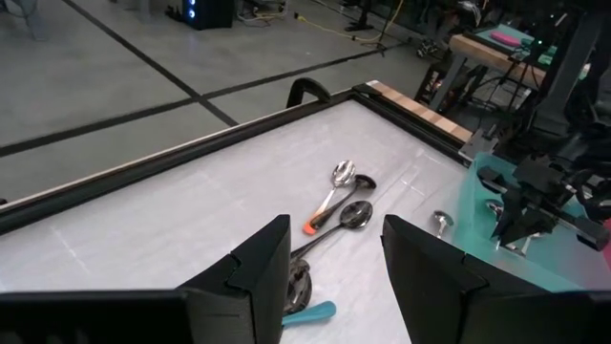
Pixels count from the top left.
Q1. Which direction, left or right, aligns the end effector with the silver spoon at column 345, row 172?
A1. The silver spoon at column 345, row 172? right.

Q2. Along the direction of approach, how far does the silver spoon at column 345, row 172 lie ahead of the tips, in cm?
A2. About 38.7 cm, forward only.

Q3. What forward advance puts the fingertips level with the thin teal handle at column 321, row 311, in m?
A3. 0.161 m forward.

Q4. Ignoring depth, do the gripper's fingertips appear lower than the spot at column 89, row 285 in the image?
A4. No.

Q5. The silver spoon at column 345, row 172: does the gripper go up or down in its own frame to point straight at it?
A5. Shift down.

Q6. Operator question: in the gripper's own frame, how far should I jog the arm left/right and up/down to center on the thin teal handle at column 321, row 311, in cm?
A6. Go 0.3 cm right and 19.3 cm down.

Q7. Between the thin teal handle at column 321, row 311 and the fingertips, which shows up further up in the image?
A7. In the image, the fingertips appear further up.

